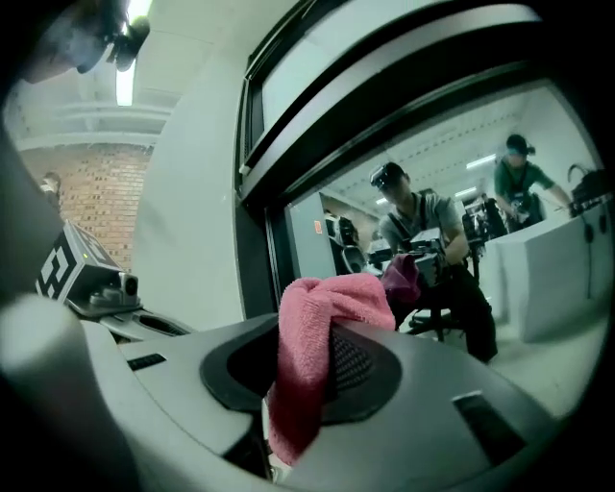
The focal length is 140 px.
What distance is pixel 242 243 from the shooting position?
40.1 centimetres

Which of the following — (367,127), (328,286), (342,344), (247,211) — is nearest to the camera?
(342,344)

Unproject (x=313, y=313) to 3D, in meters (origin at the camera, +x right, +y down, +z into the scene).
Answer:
(0.004, 0.042, 0.083)

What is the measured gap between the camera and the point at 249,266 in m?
0.399

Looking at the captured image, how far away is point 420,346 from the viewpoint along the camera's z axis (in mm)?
49

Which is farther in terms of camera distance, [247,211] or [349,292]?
[247,211]

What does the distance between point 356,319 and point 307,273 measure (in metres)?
0.462

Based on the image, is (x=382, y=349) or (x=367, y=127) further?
(x=367, y=127)

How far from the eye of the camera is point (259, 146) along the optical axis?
0.311 m

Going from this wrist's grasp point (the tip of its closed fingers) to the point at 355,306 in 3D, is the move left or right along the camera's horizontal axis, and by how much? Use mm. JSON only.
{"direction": "right", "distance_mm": 41}

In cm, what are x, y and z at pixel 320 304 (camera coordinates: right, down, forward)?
(0.9, 3.8, 8.7)

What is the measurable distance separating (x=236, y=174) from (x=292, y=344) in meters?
0.510

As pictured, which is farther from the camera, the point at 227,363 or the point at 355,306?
the point at 355,306

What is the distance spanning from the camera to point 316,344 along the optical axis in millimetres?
83

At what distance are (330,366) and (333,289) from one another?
57 millimetres

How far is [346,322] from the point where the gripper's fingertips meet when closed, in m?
0.039

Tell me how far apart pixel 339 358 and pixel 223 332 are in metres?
0.075

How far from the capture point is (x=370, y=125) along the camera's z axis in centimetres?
20.1

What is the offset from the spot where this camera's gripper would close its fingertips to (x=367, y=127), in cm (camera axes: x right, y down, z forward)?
(11.6, -26.1, 9.9)

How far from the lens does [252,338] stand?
0.232ft

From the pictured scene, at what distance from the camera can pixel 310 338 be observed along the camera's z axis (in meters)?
0.081

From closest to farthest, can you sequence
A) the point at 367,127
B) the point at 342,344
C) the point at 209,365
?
the point at 209,365 → the point at 342,344 → the point at 367,127

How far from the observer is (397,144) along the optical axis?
24.1 cm

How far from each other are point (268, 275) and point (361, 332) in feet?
1.272

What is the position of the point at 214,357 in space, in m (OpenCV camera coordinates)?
(-0.040, 0.049, 0.047)

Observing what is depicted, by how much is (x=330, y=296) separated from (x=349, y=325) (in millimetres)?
23

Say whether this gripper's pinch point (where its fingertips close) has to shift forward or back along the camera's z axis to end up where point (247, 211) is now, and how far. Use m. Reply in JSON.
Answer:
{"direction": "forward", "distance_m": 0.323}
